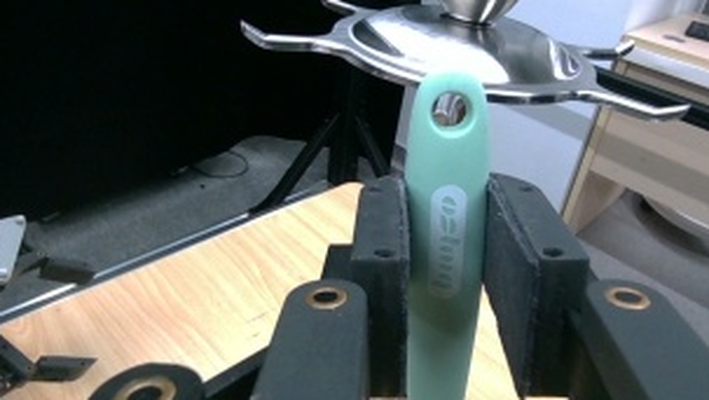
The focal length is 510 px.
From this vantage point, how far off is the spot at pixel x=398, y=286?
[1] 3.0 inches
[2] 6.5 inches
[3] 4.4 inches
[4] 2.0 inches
1
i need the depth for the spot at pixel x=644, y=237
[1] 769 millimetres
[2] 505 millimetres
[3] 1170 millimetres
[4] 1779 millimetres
4
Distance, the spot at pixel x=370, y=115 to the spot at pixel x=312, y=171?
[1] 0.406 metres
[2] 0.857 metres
1
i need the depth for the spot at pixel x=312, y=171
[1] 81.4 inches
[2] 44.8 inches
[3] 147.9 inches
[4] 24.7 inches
1
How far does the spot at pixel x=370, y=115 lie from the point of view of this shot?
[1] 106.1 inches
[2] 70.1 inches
2
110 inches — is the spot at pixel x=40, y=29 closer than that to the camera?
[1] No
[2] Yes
2
